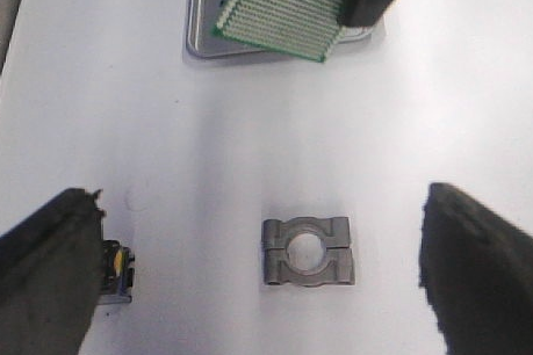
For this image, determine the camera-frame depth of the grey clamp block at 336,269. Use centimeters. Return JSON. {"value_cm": 33.0}
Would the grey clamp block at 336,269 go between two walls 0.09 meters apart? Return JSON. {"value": true}
